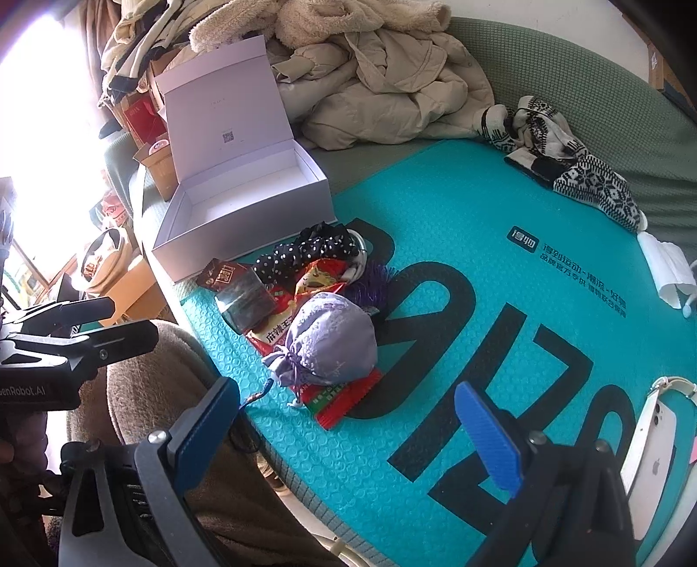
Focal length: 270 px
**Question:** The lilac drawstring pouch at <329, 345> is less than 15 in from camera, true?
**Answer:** Yep

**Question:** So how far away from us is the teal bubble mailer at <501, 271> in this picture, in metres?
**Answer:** 0.243 m

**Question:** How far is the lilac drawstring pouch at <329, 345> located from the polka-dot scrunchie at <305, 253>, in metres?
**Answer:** 0.104 m

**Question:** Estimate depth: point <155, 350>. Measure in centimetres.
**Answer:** 19.5 cm

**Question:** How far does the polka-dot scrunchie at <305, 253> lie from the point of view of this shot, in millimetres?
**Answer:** 240 mm

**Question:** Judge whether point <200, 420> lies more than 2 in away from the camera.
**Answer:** Yep

